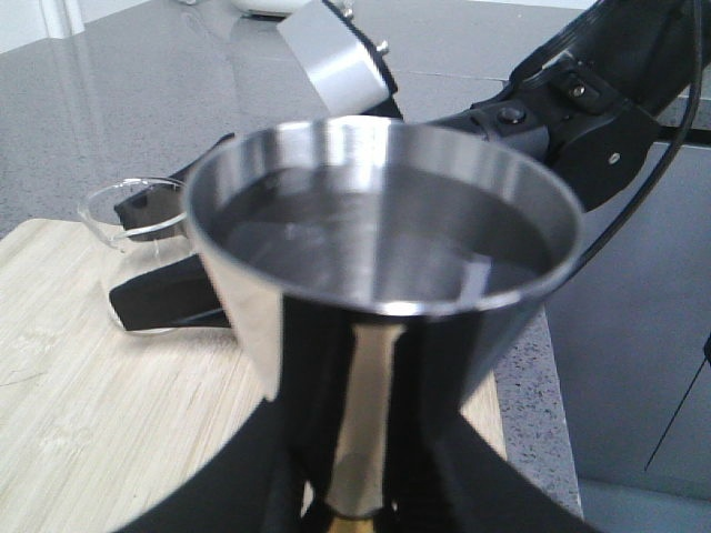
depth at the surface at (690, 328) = 84 centimeters
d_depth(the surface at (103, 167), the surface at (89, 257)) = 13 centimeters
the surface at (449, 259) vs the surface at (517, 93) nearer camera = the surface at (449, 259)
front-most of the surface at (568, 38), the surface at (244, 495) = the surface at (244, 495)
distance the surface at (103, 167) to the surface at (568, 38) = 36 centimeters
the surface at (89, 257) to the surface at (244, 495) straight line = 28 centimeters
